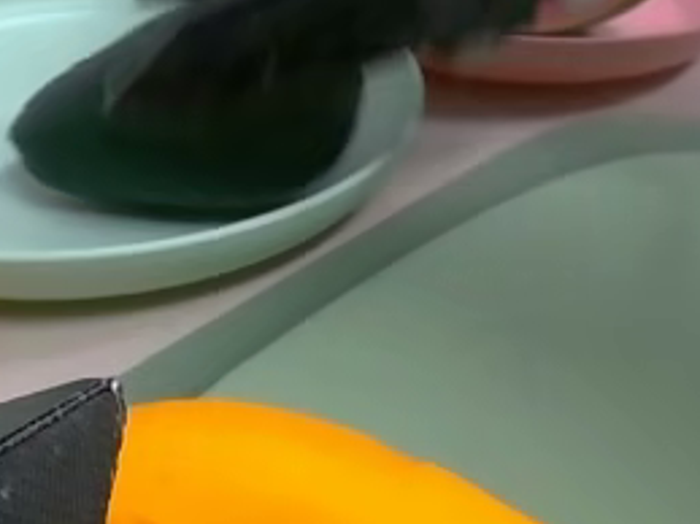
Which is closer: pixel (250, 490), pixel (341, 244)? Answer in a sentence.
Between pixel (250, 490) and pixel (341, 244), the one more in the foreground is pixel (250, 490).
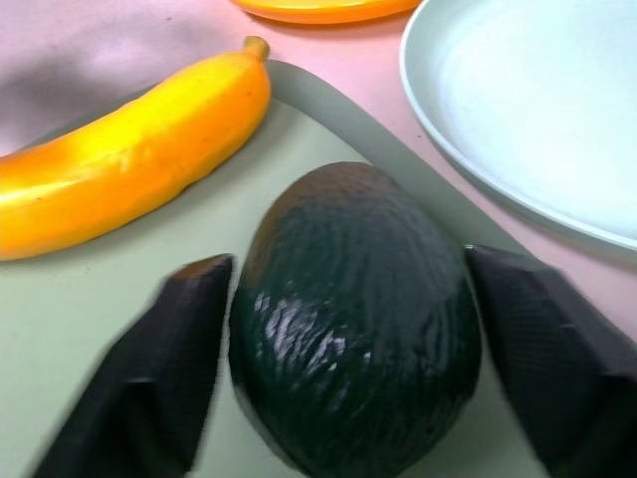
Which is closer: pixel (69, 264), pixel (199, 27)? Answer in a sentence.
Between pixel (69, 264) and pixel (199, 27), the one more in the foreground is pixel (69, 264).
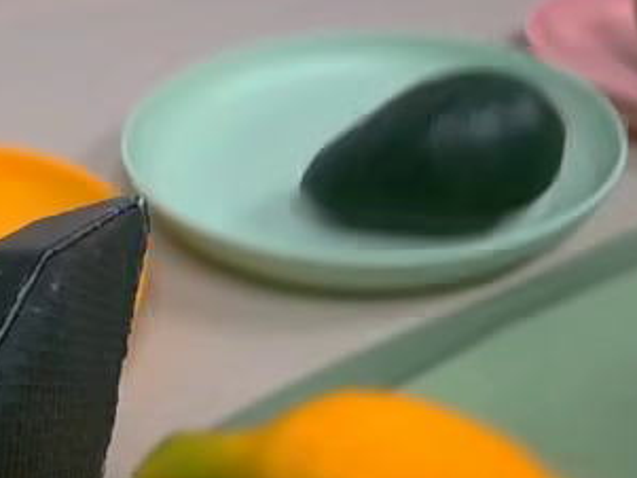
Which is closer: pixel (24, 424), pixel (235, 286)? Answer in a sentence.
Between pixel (24, 424) and pixel (235, 286), the one more in the foreground is pixel (24, 424).
